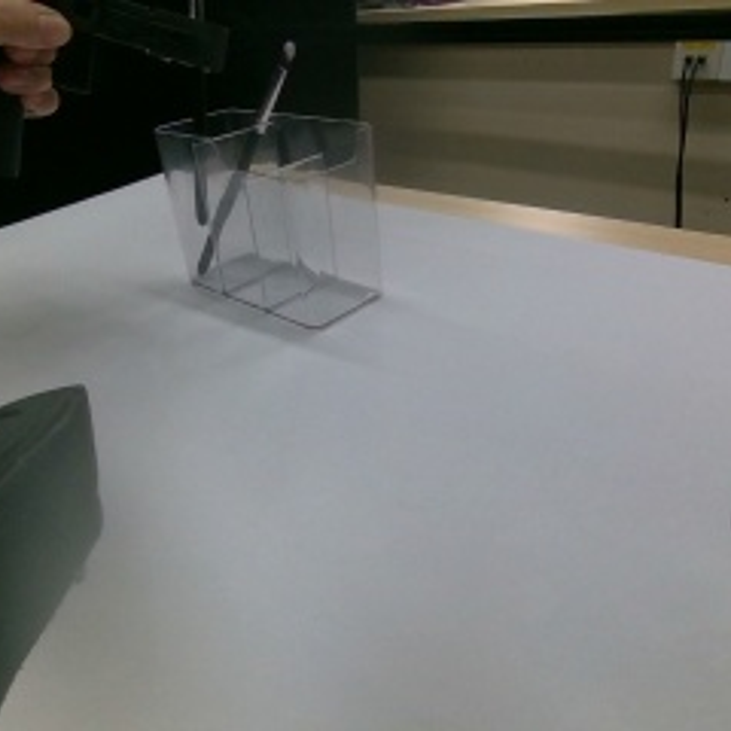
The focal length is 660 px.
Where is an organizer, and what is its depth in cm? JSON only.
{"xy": [300, 214], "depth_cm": 33.3}
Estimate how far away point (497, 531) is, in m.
0.228
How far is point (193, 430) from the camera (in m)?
0.297
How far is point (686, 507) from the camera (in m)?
0.230
